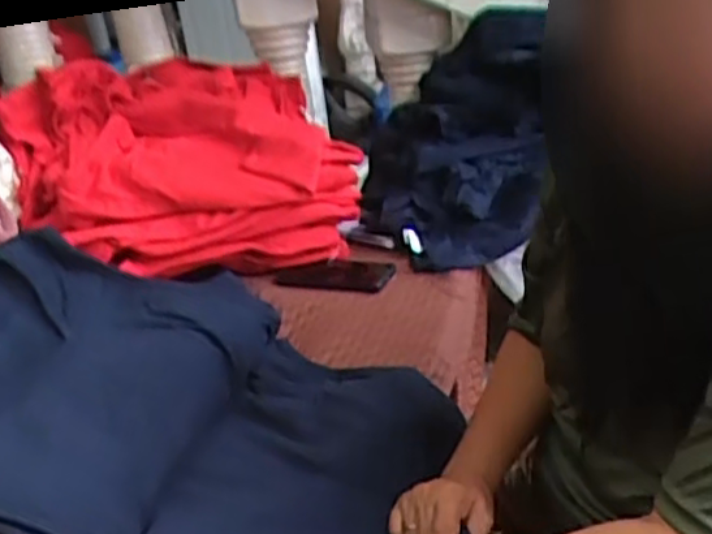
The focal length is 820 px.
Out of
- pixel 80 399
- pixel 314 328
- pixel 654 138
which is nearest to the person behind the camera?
pixel 654 138

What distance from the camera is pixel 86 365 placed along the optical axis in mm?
813

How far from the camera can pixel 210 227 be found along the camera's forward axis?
1.159 meters

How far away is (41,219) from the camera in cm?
117.1

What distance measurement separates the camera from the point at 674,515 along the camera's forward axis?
20.49 inches

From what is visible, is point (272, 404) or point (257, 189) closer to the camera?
point (272, 404)

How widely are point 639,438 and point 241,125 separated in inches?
31.38

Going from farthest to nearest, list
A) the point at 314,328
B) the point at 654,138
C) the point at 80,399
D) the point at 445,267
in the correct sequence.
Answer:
the point at 445,267, the point at 314,328, the point at 80,399, the point at 654,138

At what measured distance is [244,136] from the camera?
1249 millimetres

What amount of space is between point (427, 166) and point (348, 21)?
4.891 feet

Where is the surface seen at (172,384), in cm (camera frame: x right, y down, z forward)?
(-18.1, 11.7, 81.7)

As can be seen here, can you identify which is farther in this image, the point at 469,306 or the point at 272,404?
the point at 469,306

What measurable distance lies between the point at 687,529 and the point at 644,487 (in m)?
0.152

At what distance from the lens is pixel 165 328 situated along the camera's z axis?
0.894 meters

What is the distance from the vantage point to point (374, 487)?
2.470ft

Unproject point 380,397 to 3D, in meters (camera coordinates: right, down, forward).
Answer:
(0.026, 0.138, 0.859)

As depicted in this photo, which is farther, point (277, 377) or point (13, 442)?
point (277, 377)

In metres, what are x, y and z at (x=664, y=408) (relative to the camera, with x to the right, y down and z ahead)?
(0.263, 0.121, 0.687)

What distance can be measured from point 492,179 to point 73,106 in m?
0.657

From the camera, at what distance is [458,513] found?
26.88 inches

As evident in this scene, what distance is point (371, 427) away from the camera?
2.671 feet

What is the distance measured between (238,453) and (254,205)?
499 millimetres

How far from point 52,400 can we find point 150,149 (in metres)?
0.598
